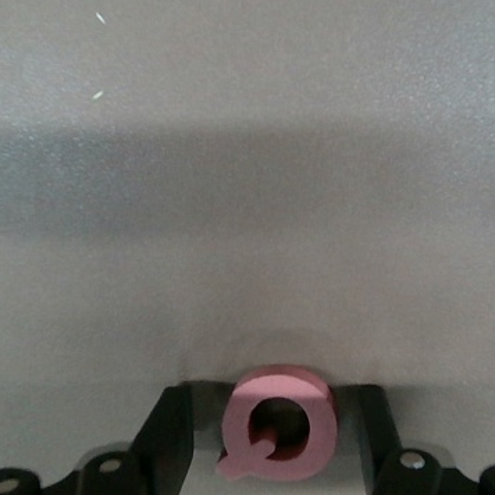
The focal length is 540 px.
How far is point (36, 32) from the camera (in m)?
0.145
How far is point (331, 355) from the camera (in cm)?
15.2
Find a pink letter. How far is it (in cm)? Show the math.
Location: (253, 453)
Endpoints: (223, 423), (337, 423)
Size in pixels = 337 - 223 = 114 px
Physical size ~ 3.2 cm
Distance from the camera = focal length * physical size / size in pixels = 540 * 3.2 / 114 = 15.2 cm
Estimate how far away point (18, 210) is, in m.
0.152
